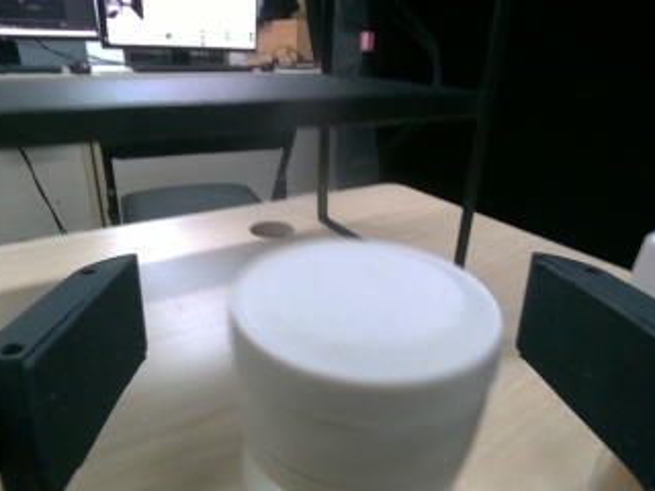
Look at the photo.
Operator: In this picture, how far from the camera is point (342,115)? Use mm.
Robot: 291 millimetres.
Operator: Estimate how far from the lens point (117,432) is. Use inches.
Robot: 9.6 inches.
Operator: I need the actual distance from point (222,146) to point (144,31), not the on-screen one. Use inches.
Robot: 37.5 inches.
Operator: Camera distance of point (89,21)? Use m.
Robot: 1.474 metres.
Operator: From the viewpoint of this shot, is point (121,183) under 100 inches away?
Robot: Yes.
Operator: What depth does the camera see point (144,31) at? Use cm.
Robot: 157.6 centimetres.
